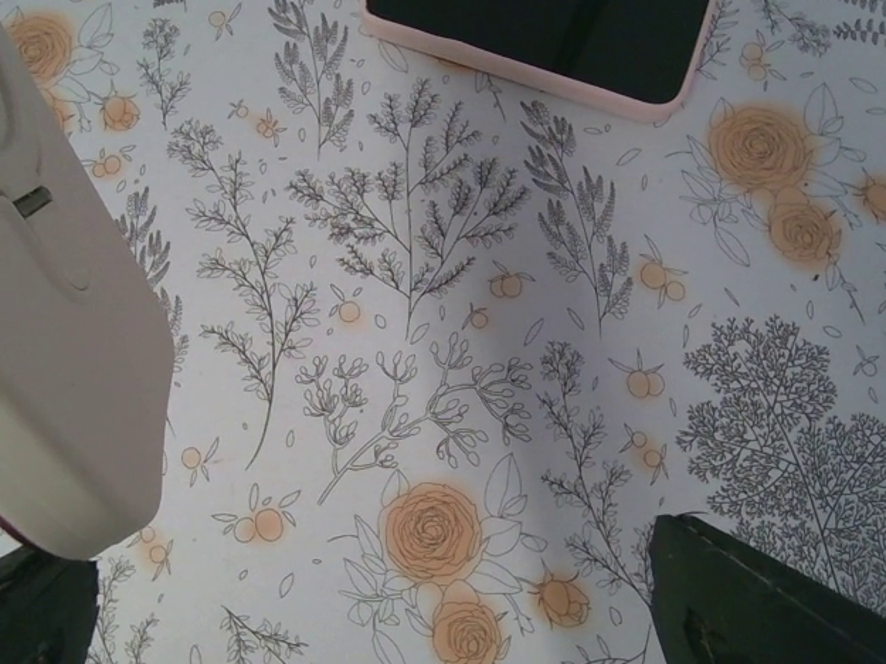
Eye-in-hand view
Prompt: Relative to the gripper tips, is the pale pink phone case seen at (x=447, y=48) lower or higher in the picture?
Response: higher

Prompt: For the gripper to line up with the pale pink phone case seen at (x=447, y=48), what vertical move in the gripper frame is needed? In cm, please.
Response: up by 7.4

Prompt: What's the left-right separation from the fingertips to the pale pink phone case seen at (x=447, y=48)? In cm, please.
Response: right by 2.9

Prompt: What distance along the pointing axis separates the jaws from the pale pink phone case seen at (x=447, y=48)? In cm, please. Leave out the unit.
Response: 23.4

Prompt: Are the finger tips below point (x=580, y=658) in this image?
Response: no

